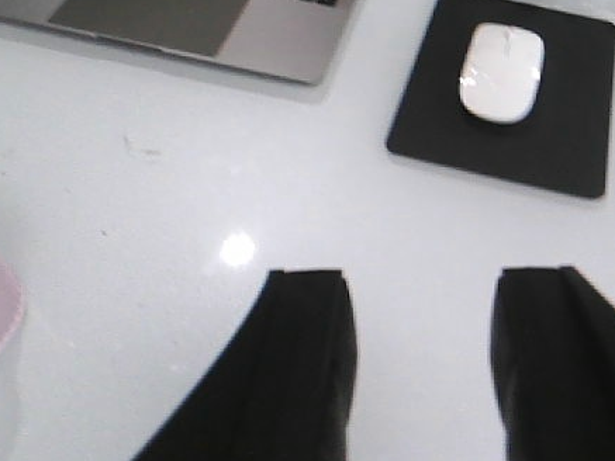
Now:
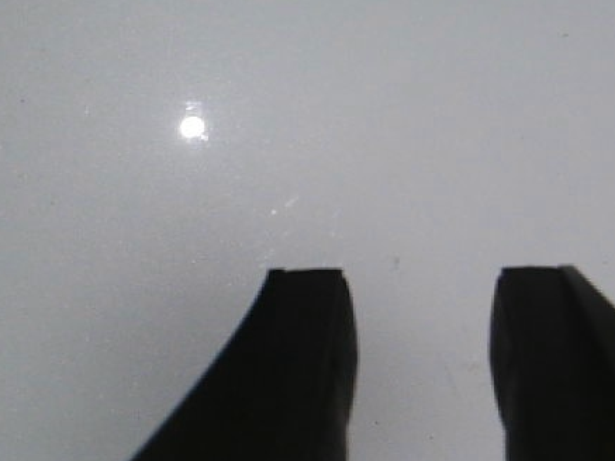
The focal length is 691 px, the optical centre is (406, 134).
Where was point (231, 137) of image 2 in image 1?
hidden
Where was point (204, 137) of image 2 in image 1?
hidden
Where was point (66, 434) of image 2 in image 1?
out of view
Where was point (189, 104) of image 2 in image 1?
hidden
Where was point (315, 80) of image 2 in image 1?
[398, 366]
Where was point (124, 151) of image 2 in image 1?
hidden
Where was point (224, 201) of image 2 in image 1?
out of view
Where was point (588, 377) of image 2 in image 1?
on the gripper
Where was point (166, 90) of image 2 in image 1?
hidden
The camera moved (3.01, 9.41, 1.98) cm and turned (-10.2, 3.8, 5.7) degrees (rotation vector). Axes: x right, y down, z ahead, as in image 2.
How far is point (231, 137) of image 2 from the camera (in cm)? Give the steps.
Same point in image 1: hidden, so can't triangulate
Depth by eye ≈ 37.8 cm
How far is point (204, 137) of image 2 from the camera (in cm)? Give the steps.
Same point in image 1: hidden, so can't triangulate
Depth by eye ≈ 37.6 cm
